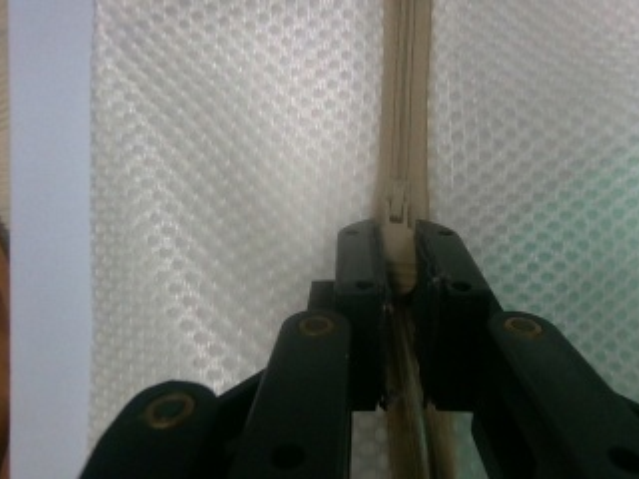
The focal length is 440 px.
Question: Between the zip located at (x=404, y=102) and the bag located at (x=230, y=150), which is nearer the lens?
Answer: the zip

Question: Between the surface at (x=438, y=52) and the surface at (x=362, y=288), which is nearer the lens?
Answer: the surface at (x=362, y=288)

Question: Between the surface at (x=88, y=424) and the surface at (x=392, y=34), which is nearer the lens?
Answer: the surface at (x=392, y=34)

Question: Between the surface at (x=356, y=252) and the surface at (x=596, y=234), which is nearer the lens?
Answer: the surface at (x=356, y=252)

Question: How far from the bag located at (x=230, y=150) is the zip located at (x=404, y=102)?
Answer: 0.048 metres

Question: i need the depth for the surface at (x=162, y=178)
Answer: 0.117 metres

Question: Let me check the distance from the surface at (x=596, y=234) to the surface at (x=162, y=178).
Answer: 0.116 metres

